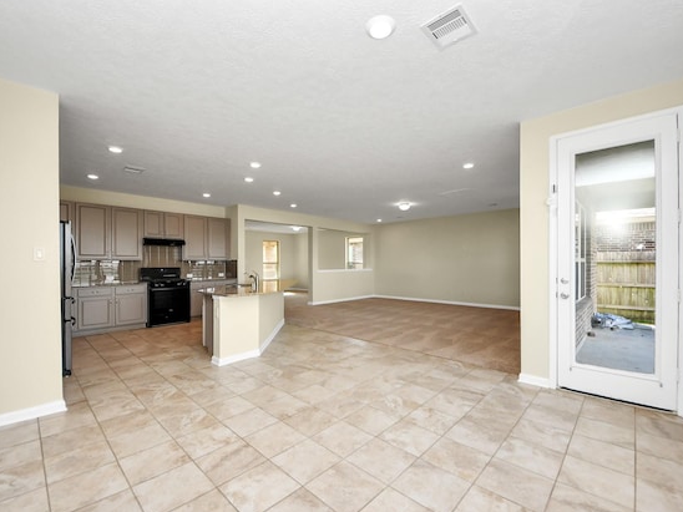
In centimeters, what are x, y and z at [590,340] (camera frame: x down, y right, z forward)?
(77, 226, 294)

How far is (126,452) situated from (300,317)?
5.01 meters

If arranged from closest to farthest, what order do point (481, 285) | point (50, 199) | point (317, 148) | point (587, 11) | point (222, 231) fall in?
point (587, 11) → point (50, 199) → point (317, 148) → point (222, 231) → point (481, 285)

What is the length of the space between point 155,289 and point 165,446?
4.49 meters

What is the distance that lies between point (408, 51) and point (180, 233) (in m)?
5.91

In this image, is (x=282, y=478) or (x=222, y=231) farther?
(x=222, y=231)

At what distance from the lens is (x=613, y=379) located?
280cm

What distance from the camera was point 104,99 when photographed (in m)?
2.60

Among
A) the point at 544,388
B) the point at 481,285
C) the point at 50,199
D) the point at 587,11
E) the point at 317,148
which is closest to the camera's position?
the point at 587,11

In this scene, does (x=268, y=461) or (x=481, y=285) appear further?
(x=481, y=285)

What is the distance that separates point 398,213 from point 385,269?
254 centimetres

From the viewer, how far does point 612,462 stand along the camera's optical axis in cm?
198

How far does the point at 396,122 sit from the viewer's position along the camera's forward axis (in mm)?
3168

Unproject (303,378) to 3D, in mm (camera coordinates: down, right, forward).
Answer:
(1295, -412, 3326)

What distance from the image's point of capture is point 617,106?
274cm

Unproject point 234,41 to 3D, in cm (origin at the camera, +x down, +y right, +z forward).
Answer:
(-136, -68, 195)

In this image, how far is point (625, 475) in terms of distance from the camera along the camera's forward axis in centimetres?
187

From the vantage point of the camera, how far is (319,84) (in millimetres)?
2452

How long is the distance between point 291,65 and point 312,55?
19cm

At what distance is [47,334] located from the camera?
96.8 inches

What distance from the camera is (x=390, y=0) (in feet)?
5.49

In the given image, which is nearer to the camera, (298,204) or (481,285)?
(298,204)

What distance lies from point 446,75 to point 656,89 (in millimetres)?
1731
